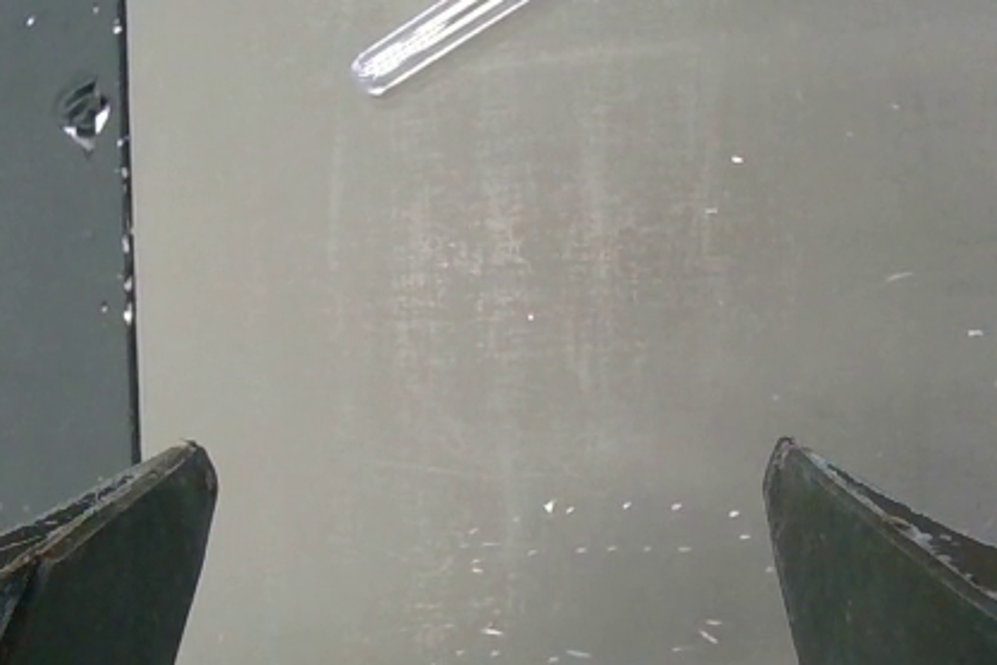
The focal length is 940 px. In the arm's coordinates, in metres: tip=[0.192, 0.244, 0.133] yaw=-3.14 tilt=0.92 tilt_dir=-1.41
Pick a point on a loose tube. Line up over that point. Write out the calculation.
Loose tube: pixel (476, 1)
Spot straight below the gripper: (578, 431)
Offset right in the picture ≈ -0.031 m
Offset up in the picture ≈ 0.127 m
Picture right, in the arm's axes = (cos(yaw), sin(yaw)) = (cos(-3.14), sin(-3.14)) = (-1.000, -0.002)
Picture up, in the arm's axes = (-sin(yaw), cos(yaw)) = (0.002, -1.000)
Move = offset right * picture right + offset up * picture up = -0.031 * (-1.000, -0.002) + 0.127 * (0.002, -1.000) = (0.031, -0.127) m
Target = tip + move = (0.192, 0.244) + (0.031, -0.127) = (0.223, 0.117) m
Length of the move = sqrt(0.031^2 + (-0.127)^2) = 0.131 m
Lined up before the move (within 0.02 m)? 0.131 >= 0.02, so no
